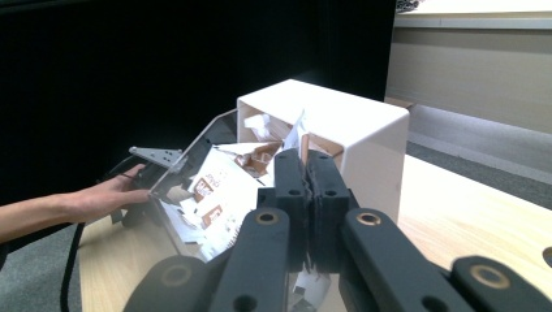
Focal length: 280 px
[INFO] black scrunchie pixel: No black scrunchie in this image
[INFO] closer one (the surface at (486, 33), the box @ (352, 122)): The box @ (352, 122)
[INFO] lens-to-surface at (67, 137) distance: 26 in
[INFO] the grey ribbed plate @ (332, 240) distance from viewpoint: Not in frame
